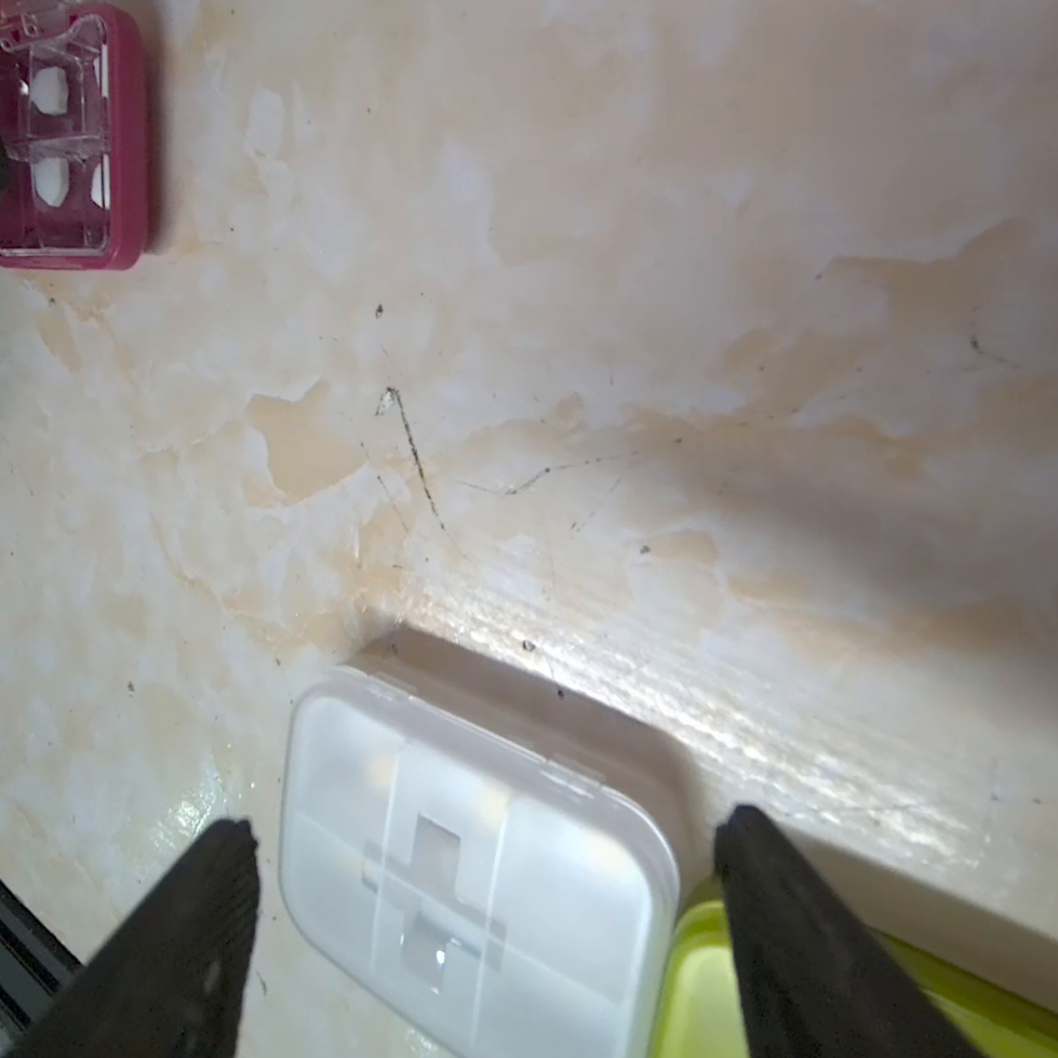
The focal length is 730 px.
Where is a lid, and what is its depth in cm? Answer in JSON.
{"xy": [479, 880], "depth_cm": 16.0}
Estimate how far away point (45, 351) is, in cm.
25.7
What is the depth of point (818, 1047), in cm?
7.4
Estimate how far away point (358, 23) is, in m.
0.18
